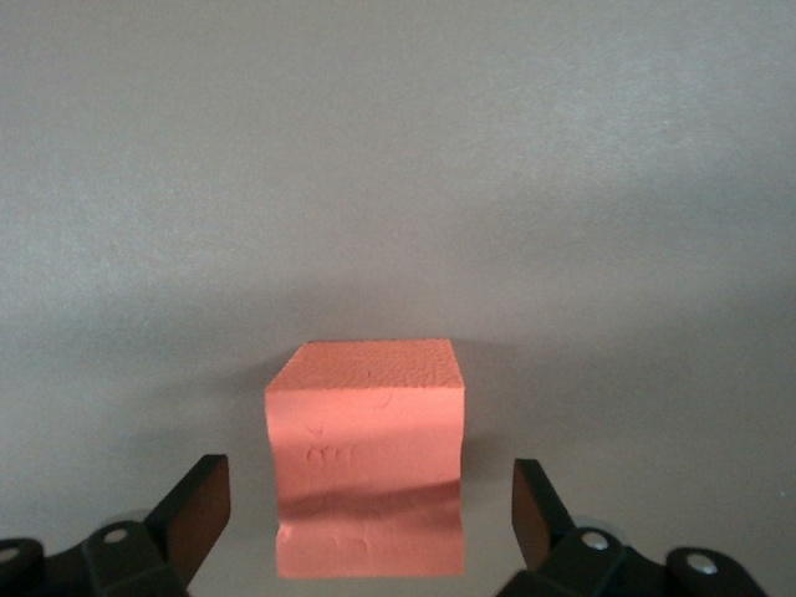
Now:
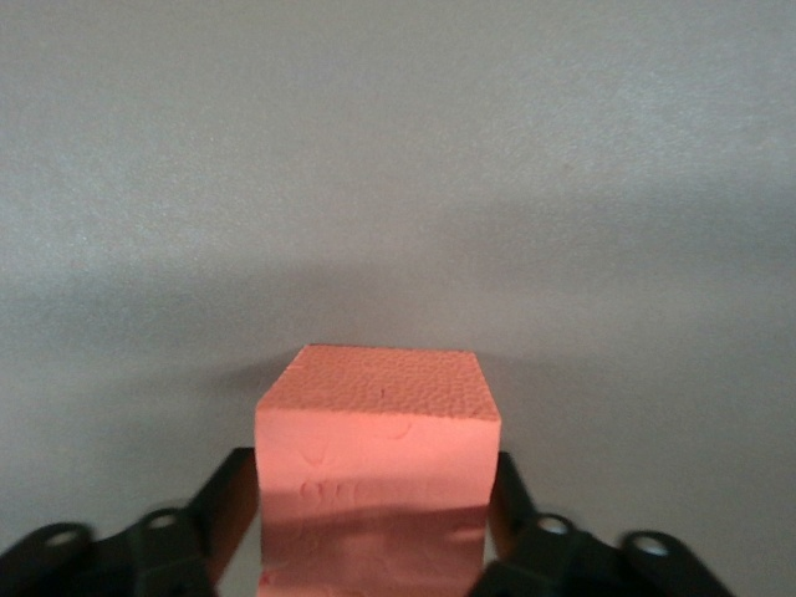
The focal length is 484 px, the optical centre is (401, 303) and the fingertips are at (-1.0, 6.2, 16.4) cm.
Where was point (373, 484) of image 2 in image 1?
[365, 446]
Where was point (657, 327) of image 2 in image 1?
[605, 306]
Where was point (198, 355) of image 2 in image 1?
[211, 358]
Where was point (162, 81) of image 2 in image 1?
[166, 125]
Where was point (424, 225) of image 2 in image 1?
[398, 233]
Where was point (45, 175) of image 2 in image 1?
[71, 213]
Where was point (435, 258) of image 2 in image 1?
[410, 260]
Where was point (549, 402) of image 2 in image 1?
[518, 377]
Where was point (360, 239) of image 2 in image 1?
[344, 248]
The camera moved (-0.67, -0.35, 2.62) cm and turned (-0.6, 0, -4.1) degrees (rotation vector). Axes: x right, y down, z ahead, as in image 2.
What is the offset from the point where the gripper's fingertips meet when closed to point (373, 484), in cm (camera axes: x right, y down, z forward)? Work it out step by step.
In image 1: (365, 446)
Lens distortion: small
Without the rotation = (365, 446) rotated by (0.6, 0, 4.1) degrees = (355, 438)
Disparity in y = 438 − 484 = -46 px
Pixels from centre = 438 − 303 = 135 px
Depth = (focal length × move down − pixels from centre × move ahead) / disparity = (484 × (-0.35) − 135 × 2.62) / (-46) = (-169.4 − 353.7) / (-46) = -523.1 / (-46) = 11.4 cm
Right of the camera = (x − centre x) × depth / focal length = (373 − 401) × 11.4 / 484 = -0.7 cm
Down from the camera = (y − centre y) × depth / focal length = (484 − 303) × 11.4 / 484 = 4.3 cm
From the fingertips = (right, down, depth) − fingertips = (-0.7, 4.3, 11.4) − (-1.0, 6.2, 16.4) = (0.3, -1.9, -5.0) cm
Would the fingertips close on that exact spot? no
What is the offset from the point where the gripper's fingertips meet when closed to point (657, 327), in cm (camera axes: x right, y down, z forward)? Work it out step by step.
In image 1: (605, 306)
Lens distortion: small
Without the rotation = (605, 306) rotated by (0.6, 0, 4.1) degrees = (604, 316)
Disparity in x = 604 − 657 = -53 px
Pixels from centre = 604 − 401 = 203 px
Depth = (focal length × move right − pixels from centre × move ahead) / disparity = (484 × (-0.67) − 203 × 2.62) / (-53) = (-324.28 − 531.86) / (-53) = -856.14 / (-53) = 16.2 cm
Right of the camera = (x − centre x) × depth / focal length = (657 − 401) × 16.2 / 484 = 8.6 cm
Down from the camera = (y − centre y) × depth / focal length = (327 − 303) × 16.2 / 484 = 0.8 cm
From the fingertips = (right, down, depth) − fingertips = (8.6, 0.8, 16.2) − (-1.0, 6.2, 16.4) = (9.6, -5.4, -0.2) cm
Would the fingertips close on that exact spot? no
